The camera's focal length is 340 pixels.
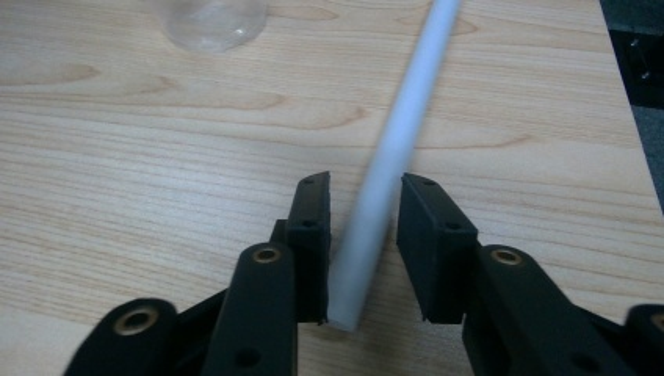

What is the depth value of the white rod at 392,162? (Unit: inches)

4.5

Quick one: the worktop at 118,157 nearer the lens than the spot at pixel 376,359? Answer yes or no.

no

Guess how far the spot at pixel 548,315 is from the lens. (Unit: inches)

2.1

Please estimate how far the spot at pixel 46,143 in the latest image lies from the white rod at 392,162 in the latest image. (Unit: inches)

5.1

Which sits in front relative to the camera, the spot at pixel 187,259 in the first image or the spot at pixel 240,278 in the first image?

spot at pixel 240,278 in the first image

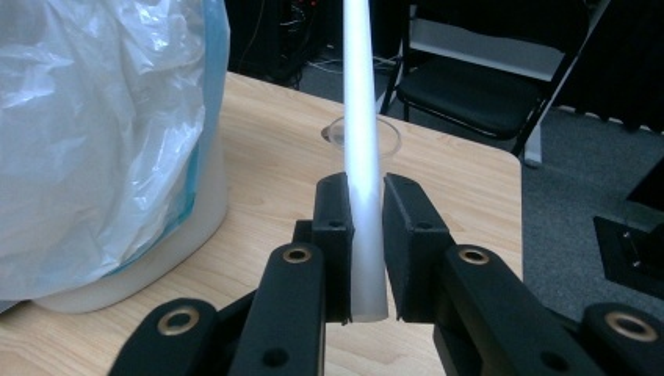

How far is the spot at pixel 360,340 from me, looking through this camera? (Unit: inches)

10.7

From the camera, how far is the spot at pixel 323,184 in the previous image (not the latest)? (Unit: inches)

3.5

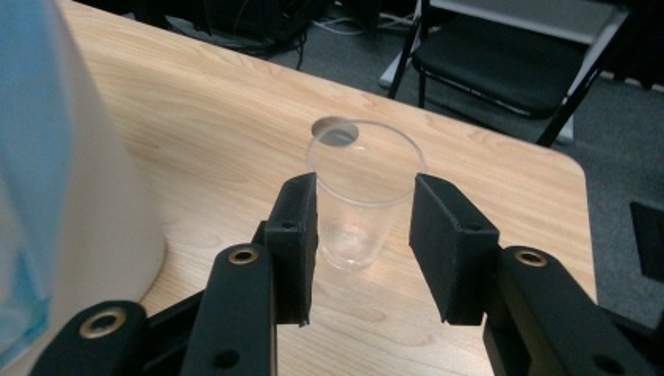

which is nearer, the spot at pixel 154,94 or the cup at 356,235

cup at 356,235

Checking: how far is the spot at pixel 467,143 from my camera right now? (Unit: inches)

14.2

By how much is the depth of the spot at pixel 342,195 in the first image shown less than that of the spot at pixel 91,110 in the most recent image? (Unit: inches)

1.0

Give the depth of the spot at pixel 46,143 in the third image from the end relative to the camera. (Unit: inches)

5.1

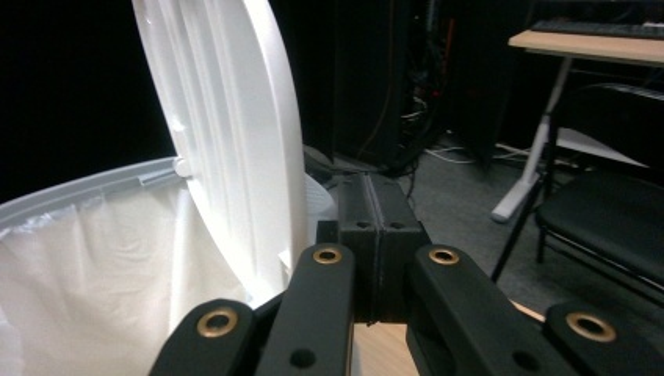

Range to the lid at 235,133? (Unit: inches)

4.7

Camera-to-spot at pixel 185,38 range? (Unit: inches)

5.9

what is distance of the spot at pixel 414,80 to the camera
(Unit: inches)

70.1

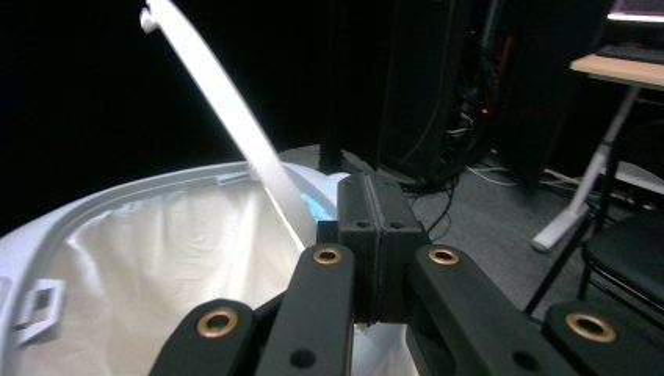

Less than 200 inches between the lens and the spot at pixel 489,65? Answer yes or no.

yes

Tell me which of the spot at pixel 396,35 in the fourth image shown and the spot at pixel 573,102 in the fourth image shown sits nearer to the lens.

spot at pixel 573,102 in the fourth image shown

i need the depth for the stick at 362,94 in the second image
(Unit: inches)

5.5

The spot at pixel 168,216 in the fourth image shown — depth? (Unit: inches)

9.8

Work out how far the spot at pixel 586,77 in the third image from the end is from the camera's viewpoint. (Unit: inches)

28.6

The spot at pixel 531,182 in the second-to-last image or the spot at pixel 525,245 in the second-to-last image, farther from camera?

spot at pixel 531,182 in the second-to-last image

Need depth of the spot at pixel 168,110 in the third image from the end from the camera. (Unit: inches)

14.2

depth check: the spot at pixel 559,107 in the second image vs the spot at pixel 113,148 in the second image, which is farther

spot at pixel 559,107 in the second image

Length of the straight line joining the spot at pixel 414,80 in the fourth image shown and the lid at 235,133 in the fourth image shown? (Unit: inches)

71.2

